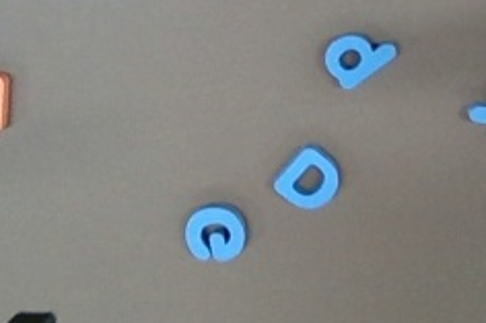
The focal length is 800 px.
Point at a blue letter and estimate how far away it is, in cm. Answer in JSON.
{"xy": [311, 159], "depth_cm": 42.2}
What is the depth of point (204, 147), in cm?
42.5
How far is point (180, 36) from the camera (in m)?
0.410
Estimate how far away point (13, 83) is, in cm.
41.6
